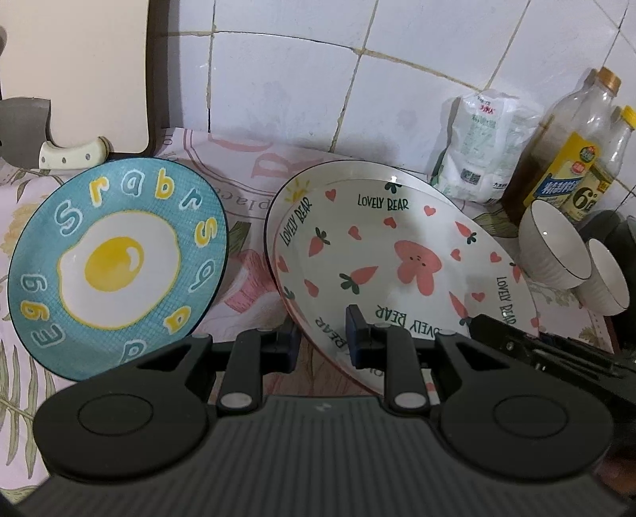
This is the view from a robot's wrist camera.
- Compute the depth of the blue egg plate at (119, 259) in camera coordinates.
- Approx. 20.7 centimeters.
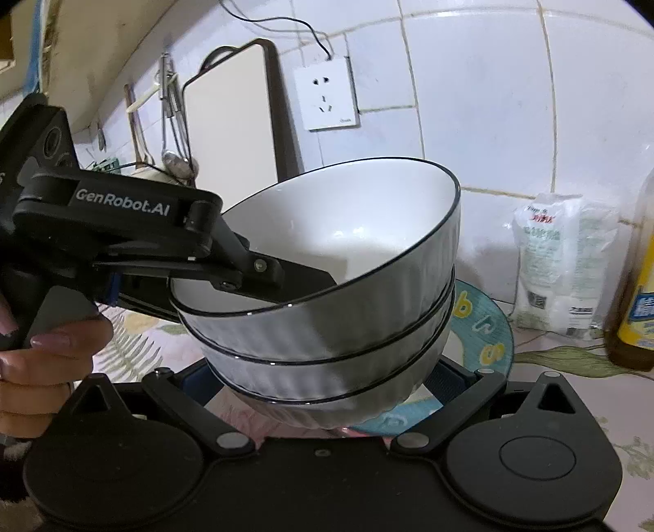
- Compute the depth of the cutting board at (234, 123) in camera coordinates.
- Approx. 43.2 centimeters.
